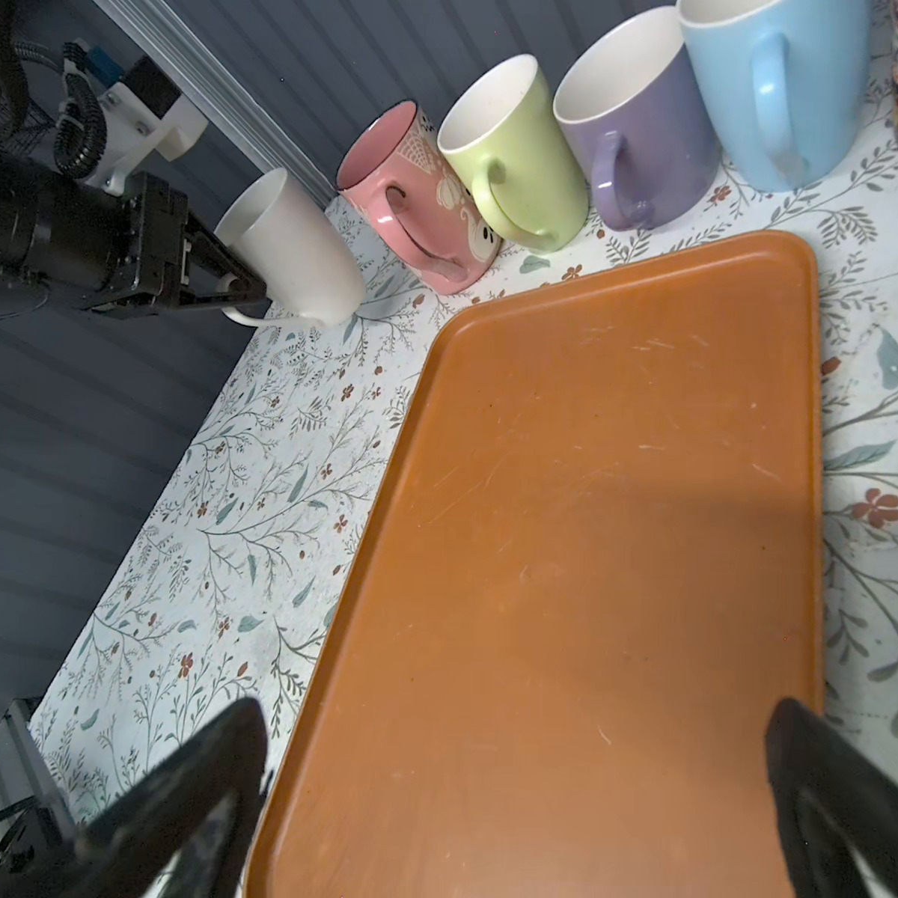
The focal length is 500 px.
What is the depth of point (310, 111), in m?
0.698
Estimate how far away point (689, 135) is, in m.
0.299
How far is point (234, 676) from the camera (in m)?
0.372
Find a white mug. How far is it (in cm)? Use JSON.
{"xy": [290, 242], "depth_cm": 37.9}
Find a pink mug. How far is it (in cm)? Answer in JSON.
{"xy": [415, 202], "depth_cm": 37.3}
